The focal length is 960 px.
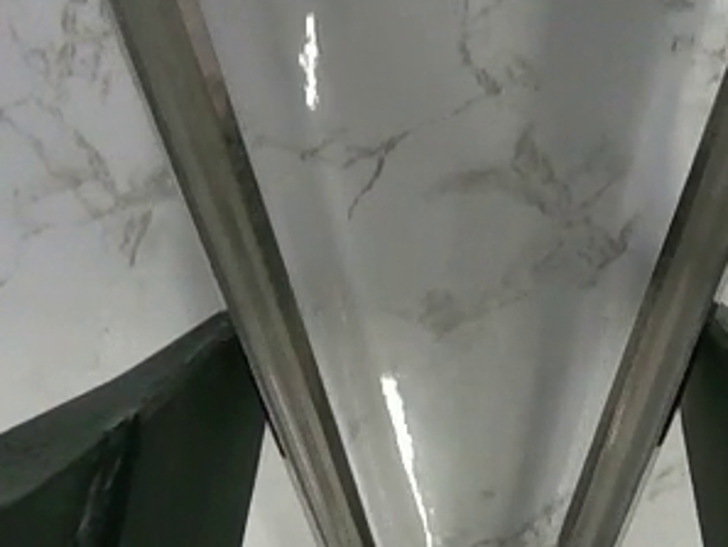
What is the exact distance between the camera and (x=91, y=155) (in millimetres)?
144

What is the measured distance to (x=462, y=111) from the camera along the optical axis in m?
0.13

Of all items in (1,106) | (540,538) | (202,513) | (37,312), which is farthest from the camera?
(540,538)

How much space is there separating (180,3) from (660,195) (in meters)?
0.07

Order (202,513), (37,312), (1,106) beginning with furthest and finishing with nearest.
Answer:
(37,312) > (1,106) > (202,513)

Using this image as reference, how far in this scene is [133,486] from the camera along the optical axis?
9.7 centimetres

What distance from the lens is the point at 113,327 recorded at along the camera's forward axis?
161 mm

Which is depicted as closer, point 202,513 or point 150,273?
point 202,513

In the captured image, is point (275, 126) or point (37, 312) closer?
point (275, 126)

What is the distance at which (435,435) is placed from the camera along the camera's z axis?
169 millimetres

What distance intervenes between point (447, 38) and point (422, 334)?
51mm

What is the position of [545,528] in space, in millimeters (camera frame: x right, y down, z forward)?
(34, 47, 181)

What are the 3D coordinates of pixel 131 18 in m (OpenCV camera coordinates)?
(-0.031, -0.034, 0.130)

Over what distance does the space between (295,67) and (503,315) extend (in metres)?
0.05

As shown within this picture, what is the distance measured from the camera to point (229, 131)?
138mm

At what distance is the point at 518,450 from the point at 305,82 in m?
0.08

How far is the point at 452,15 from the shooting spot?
12.6 centimetres

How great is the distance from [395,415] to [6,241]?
0.223ft

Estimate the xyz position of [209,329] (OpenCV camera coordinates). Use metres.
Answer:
(-0.020, 0.007, 0.132)

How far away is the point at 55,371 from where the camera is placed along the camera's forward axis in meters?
0.17

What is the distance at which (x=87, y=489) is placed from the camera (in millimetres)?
87

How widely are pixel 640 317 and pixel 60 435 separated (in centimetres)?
9.1
